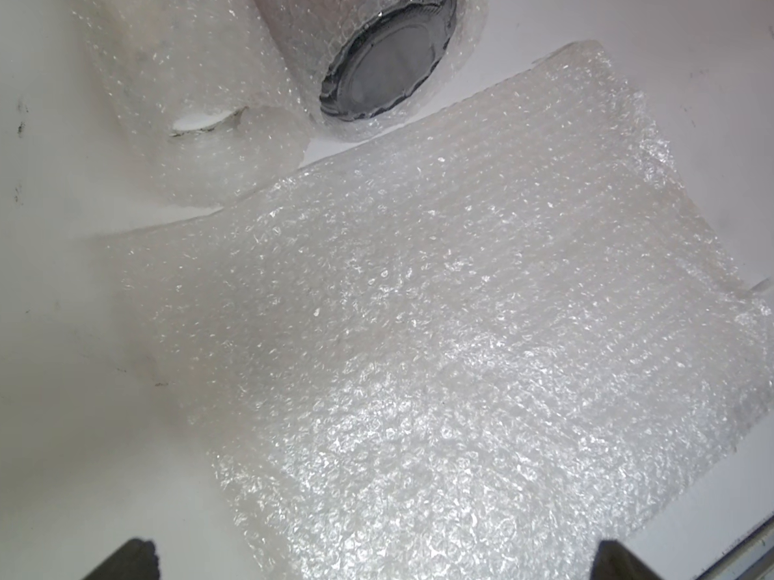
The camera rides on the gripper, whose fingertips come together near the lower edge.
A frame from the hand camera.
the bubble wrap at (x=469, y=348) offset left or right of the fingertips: right 6.3 cm
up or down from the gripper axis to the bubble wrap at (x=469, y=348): down
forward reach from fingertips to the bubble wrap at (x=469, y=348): 18.6 cm
